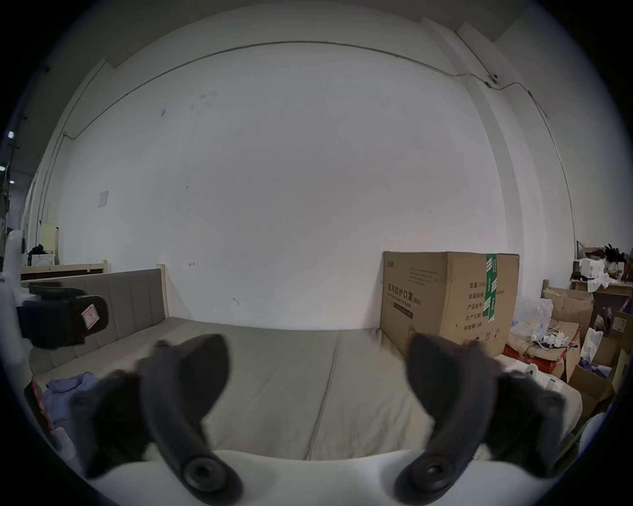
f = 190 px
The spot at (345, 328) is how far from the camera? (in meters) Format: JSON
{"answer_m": 1.118}
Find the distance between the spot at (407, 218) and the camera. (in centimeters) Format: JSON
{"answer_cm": 112.5}
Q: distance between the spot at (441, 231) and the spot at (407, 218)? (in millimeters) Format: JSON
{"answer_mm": 299}
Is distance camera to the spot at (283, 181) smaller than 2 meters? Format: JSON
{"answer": true}
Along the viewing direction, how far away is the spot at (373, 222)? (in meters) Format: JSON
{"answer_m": 1.122}
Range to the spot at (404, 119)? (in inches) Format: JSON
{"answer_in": 43.5}
